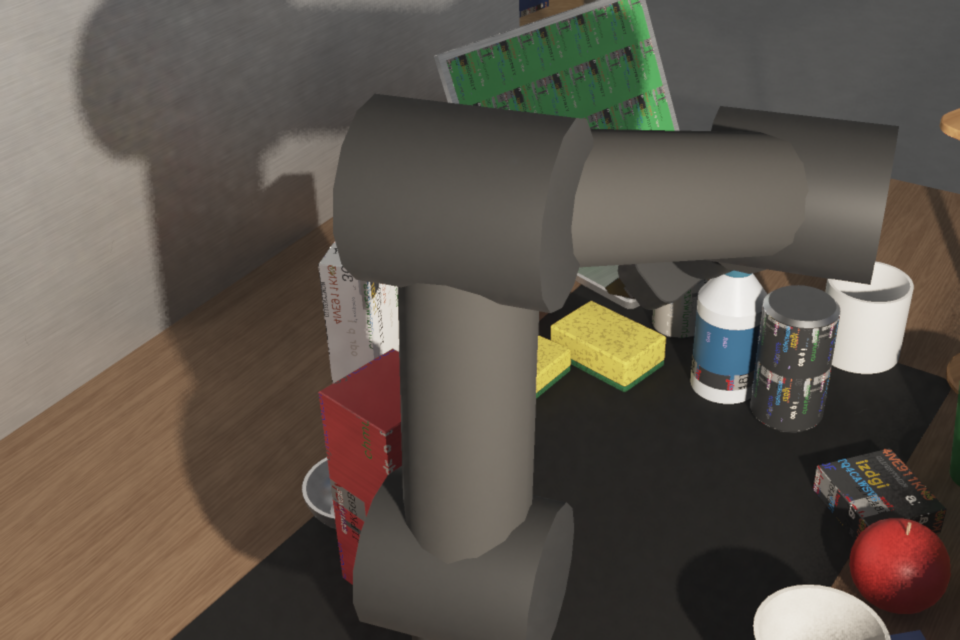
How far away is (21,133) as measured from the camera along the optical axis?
102.1 cm

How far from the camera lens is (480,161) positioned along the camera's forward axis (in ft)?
1.845

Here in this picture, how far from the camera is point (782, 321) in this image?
101.2cm

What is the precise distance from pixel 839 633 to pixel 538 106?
31.07 inches

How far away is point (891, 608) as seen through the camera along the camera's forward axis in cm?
87.2

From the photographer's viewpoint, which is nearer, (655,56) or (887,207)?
(887,207)

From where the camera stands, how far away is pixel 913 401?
3.630 feet

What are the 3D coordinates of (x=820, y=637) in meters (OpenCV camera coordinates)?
(0.236, 0.220, 0.817)

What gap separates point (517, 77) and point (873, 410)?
1.887 ft

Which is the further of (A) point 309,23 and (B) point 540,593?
(A) point 309,23

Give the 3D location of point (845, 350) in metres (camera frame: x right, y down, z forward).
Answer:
(0.353, 0.029, 1.139)

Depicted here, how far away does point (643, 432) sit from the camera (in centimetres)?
108.0

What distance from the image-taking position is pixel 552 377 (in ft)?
3.727

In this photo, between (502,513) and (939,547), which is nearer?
(502,513)

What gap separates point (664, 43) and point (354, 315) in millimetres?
3595

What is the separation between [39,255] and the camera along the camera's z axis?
107.6 centimetres

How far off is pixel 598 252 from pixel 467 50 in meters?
0.777

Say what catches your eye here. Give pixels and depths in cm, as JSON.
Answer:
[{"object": "mug", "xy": [871, 322], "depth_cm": 111.2}, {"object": "can", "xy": [794, 358], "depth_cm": 102.4}]
